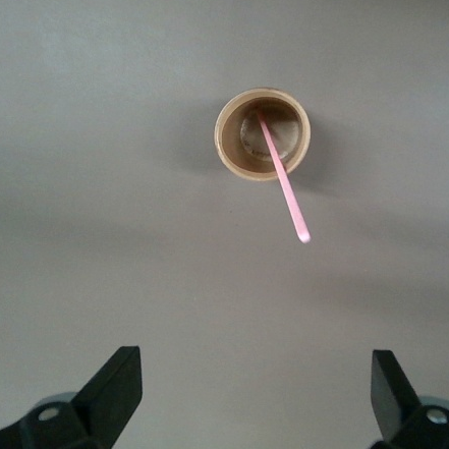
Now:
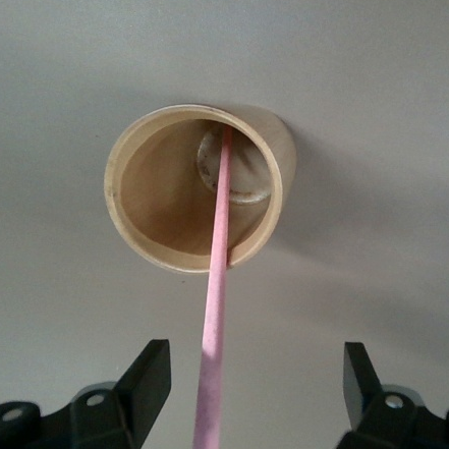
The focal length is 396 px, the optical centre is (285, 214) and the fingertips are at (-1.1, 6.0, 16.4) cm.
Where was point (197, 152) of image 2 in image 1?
[240, 131]
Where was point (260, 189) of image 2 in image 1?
[283, 150]
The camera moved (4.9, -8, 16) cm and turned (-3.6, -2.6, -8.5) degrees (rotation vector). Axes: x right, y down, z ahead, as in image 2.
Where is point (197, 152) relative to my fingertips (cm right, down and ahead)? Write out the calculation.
Same point in image 1: (240, 131)
Lens distortion: small
With the camera's turn undone = (240, 131) rotated by (3.6, 2.6, 8.5) degrees = (272, 101)
Shift in x = 272 - 197 = 75 px
Pixels from centre = 272 - 285 = -13 px
Depth = (focal length · move right - pixels from centre · move ahead) / shift = (396 · 4.9 - (-13) · 16) / 75 = (1940.4 - (-208)) / 75 = 2148.4 / 75 = 28.6 cm
Right of the camera = (x - centre x) · depth / focal length = (197 - 285) · 28.6 / 396 = -6.4 cm
Down from the camera = (y - centre y) · depth / focal length = (152 - 214) · 28.6 / 396 = -4.5 cm
Offset = (right, down, depth) - fingertips = (-6.4, -4.5, 28.6) - (-1.1, 6.0, 16.4) = (-5.3, -10.5, 12.2) cm
Between the fingers? no
